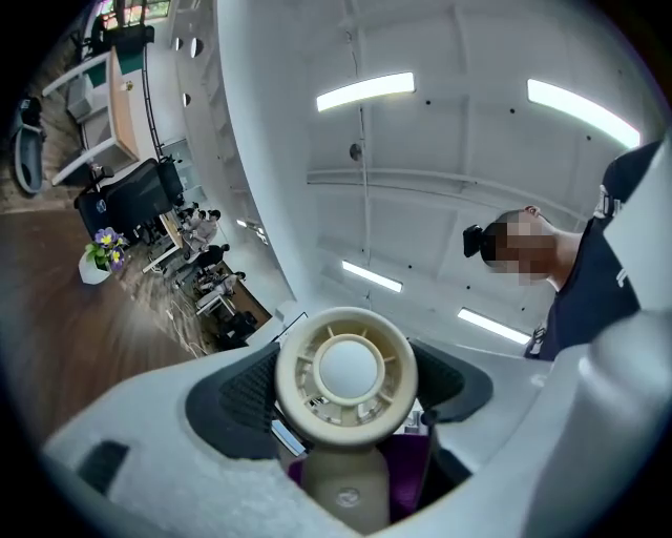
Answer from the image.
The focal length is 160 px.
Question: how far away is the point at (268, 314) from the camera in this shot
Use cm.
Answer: Maybe 405.5 centimeters.

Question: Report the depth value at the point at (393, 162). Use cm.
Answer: 214.0 centimeters.

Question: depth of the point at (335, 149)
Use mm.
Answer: Approximately 2553 millimeters.

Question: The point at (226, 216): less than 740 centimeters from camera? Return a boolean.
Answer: true

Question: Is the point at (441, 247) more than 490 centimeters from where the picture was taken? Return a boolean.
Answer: false

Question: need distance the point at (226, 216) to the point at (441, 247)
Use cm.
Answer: Somewhere around 681.3 centimeters.

